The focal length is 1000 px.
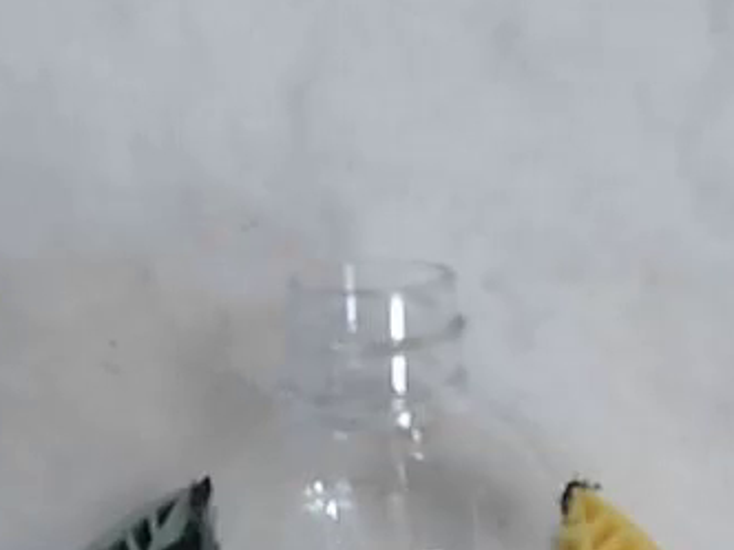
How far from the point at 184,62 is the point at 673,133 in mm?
61

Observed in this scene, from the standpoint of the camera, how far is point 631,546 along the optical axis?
0.111m

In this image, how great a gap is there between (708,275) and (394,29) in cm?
5.0

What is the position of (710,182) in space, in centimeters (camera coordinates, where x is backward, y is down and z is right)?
(-12.8, -1.1, 4.3)

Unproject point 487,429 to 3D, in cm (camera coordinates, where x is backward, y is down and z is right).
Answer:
(-12.9, 2.0, 1.6)

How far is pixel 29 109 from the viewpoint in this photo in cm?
12.6

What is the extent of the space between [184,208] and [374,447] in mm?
39

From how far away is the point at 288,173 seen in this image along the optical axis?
0.419 feet

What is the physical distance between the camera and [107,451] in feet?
0.439

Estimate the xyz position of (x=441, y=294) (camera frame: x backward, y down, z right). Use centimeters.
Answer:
(-12.9, 0.3, 1.0)

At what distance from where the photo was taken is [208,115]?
0.415 ft

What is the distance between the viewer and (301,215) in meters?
0.129

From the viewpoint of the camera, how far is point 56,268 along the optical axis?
0.130 m

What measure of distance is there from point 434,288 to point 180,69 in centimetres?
4.2

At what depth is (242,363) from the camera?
0.132 m

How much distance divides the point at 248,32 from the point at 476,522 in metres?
0.067

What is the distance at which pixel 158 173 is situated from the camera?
12.8 cm

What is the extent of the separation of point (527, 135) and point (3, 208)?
0.067 m
